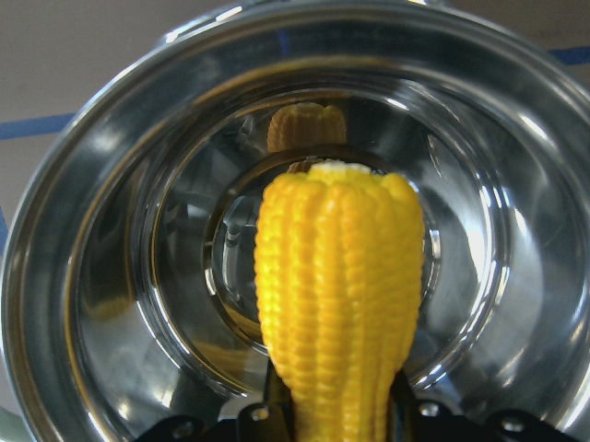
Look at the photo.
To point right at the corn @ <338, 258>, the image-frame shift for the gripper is up.
